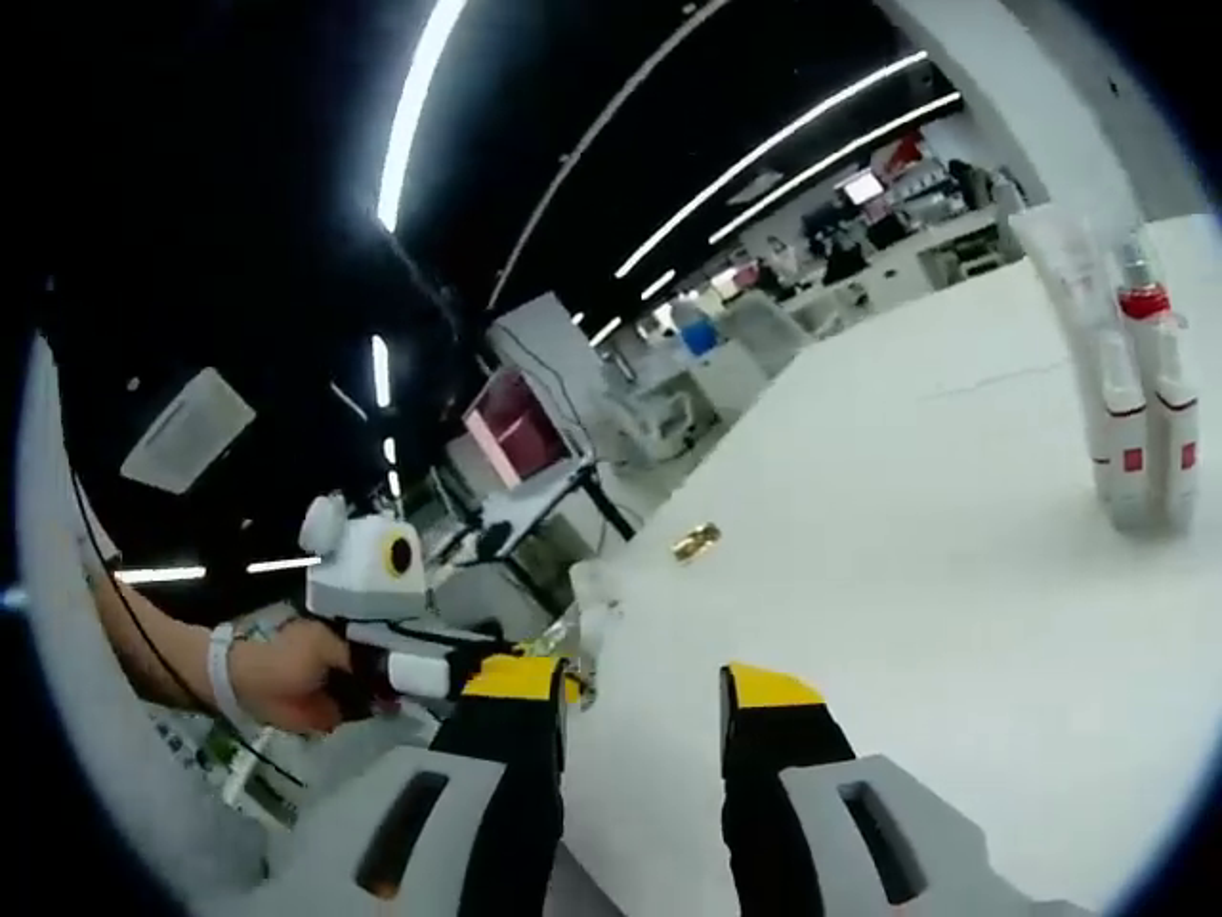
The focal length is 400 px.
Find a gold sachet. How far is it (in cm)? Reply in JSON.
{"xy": [692, 545], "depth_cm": 49.1}
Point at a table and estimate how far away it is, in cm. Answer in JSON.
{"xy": [917, 574], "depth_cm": 22.7}
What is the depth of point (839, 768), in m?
0.052
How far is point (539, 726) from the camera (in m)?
0.071
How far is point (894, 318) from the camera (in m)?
0.756
